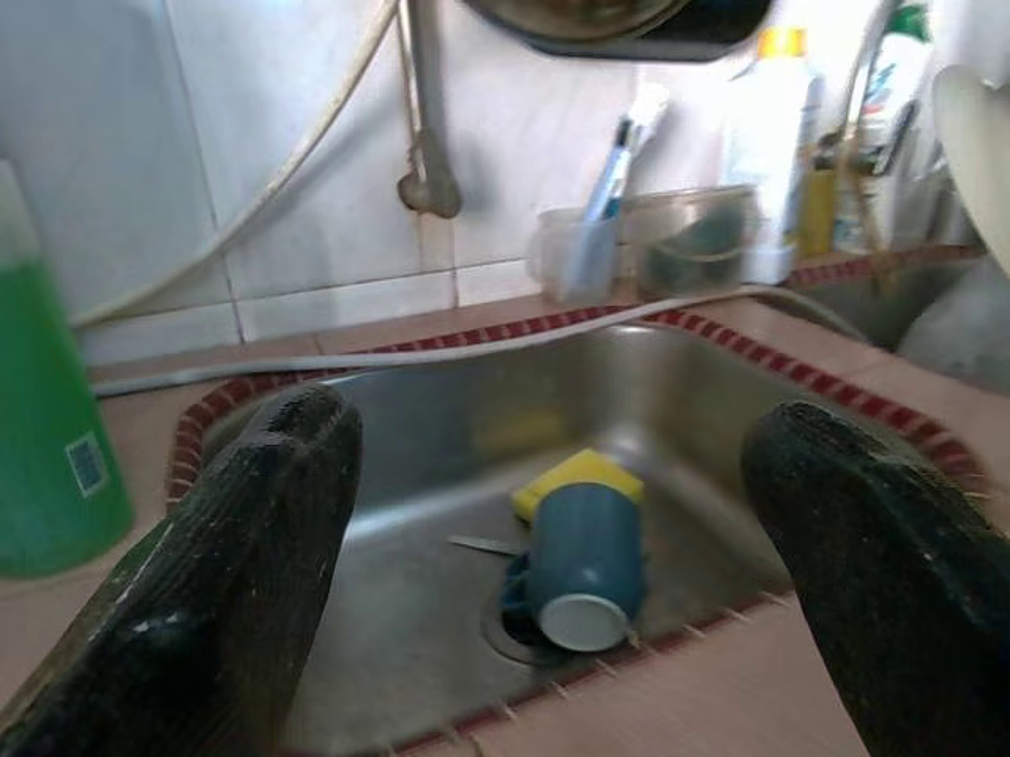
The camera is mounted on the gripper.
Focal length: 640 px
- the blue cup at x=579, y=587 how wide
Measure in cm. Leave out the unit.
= 8
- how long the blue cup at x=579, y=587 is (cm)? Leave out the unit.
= 11
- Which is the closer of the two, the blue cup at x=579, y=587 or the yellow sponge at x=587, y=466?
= blue cup
